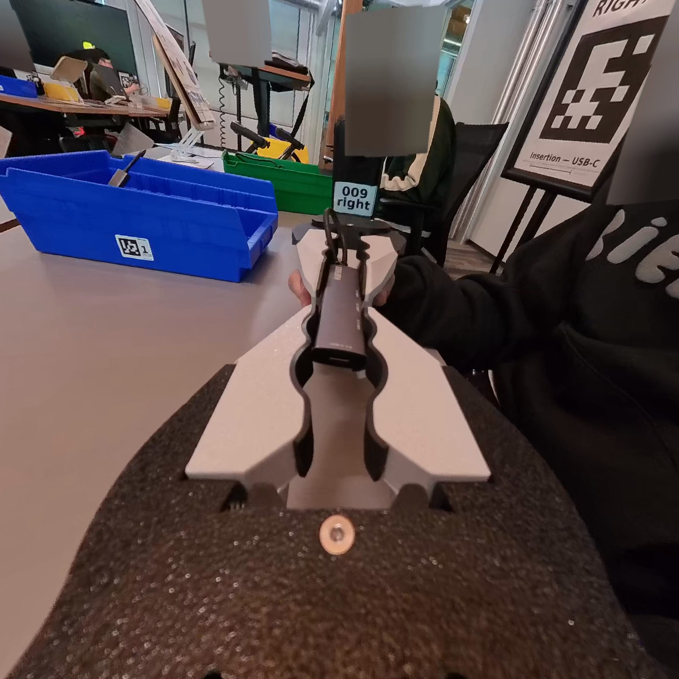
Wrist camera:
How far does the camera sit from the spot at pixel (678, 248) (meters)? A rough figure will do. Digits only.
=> 0.26
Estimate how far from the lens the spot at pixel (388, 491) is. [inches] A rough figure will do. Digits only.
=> 8
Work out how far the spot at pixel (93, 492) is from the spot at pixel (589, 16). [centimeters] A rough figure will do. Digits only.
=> 94
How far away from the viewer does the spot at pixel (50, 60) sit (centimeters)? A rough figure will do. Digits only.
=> 463
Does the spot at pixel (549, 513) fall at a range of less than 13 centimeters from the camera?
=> Yep
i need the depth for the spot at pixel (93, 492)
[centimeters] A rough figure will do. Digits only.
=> 17
